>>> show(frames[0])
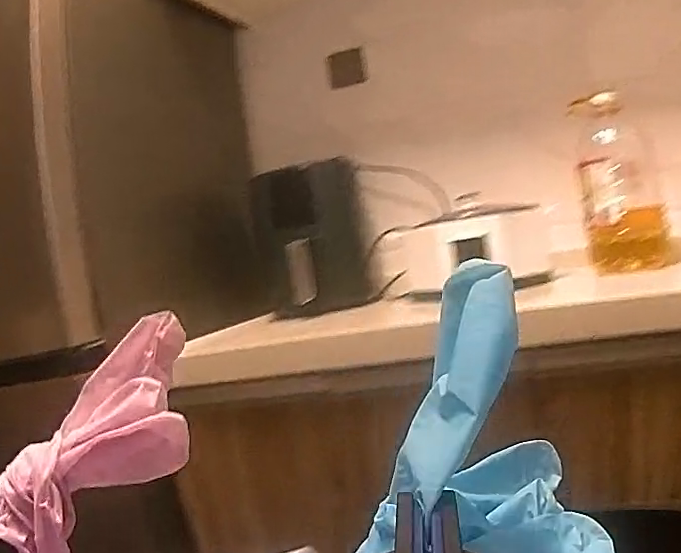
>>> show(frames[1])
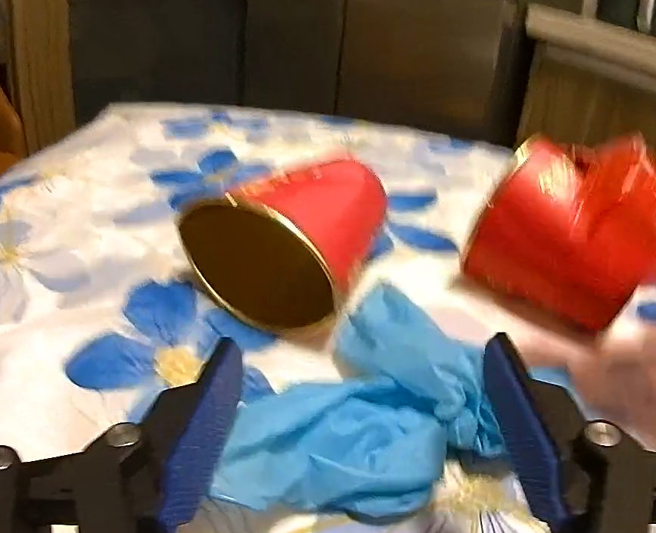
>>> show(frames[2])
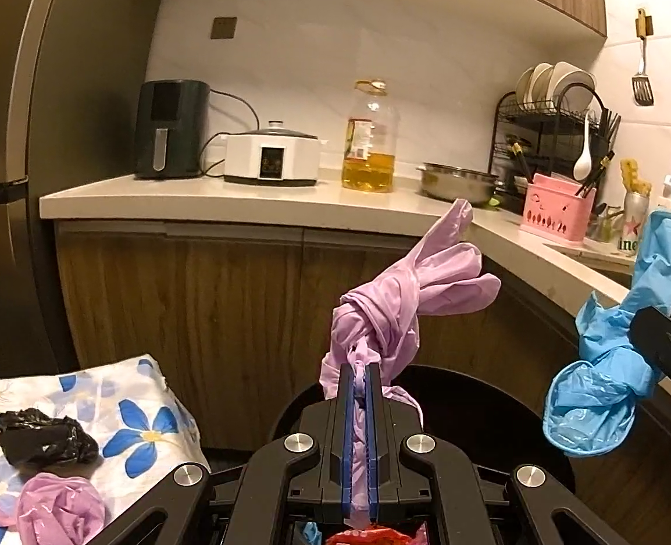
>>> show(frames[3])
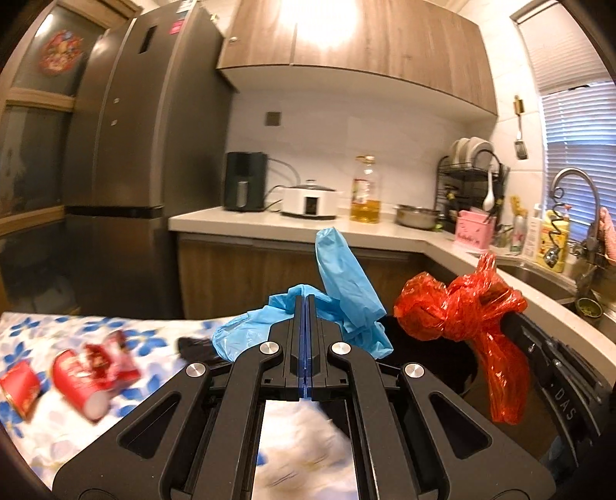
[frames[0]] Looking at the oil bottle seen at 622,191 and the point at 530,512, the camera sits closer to the point at 530,512.
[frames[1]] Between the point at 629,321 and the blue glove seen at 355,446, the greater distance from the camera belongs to the point at 629,321.
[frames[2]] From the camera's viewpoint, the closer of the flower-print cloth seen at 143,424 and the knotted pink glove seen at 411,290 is the knotted pink glove.
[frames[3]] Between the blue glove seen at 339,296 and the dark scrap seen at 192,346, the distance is 290 mm.
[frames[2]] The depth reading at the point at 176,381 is 789 mm.
